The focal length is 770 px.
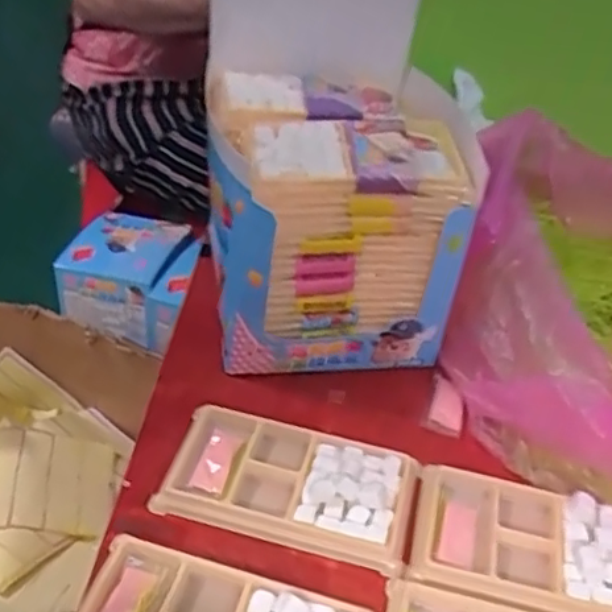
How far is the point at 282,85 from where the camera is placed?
0.529 meters

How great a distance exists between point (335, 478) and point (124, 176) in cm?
97.6

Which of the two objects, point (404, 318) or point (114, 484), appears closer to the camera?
point (404, 318)

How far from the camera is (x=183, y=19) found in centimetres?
102.6

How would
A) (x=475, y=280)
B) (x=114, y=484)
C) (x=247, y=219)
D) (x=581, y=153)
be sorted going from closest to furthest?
(x=247, y=219) → (x=475, y=280) → (x=581, y=153) → (x=114, y=484)

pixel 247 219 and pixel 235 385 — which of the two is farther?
pixel 235 385

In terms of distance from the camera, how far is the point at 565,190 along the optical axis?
0.571m

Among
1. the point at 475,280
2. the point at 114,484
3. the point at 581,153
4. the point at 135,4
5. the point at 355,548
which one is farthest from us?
the point at 114,484

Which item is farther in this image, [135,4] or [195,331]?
[135,4]

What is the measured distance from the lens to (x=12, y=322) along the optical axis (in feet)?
3.813

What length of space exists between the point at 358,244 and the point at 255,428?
0.129m

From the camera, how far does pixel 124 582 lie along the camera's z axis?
1.241ft

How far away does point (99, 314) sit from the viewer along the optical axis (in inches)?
43.68

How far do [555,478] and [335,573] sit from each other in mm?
145

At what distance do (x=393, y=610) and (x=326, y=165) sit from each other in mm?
249

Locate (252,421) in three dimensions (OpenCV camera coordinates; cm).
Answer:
(-3.2, 7.0, 46.4)

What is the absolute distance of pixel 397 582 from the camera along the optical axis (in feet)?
1.282

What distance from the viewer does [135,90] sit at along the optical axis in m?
1.233

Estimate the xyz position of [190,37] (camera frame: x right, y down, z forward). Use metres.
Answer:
(-0.164, -0.381, 1.095)

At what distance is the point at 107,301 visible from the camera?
3.601ft

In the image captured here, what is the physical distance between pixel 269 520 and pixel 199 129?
2.931 feet

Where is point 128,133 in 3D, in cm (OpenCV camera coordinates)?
(-28.3, -27.4, 122.8)

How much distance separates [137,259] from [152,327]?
102mm
